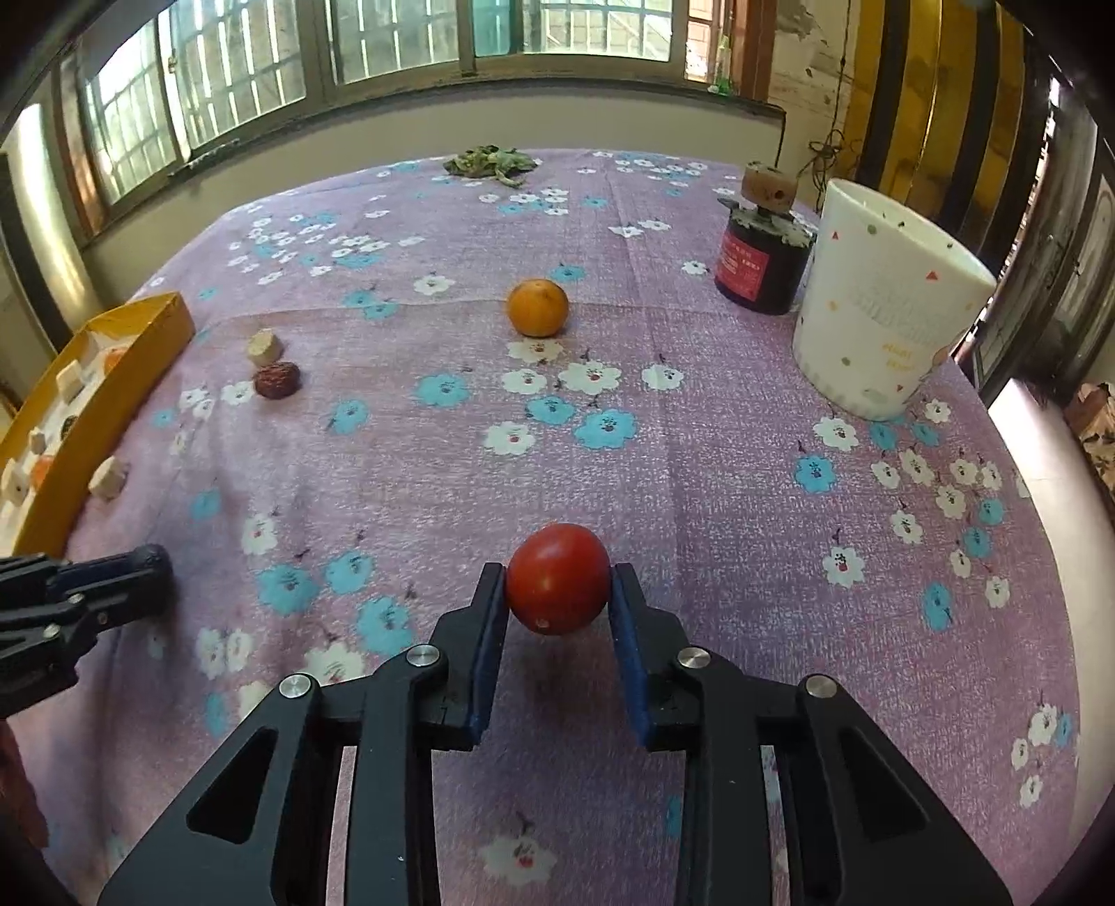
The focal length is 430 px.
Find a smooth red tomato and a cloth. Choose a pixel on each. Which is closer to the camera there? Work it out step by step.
Smooth red tomato: at (559, 580), depth ≈ 10.4 cm
Cloth: at (327, 520), depth ≈ 15.2 cm
Depths: 10.4 < 15.2
Answer: smooth red tomato
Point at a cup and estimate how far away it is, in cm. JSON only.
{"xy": [892, 290], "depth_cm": 12.7}
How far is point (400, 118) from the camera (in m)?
0.850
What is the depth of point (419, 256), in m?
0.283
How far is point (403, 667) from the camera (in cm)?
7.2
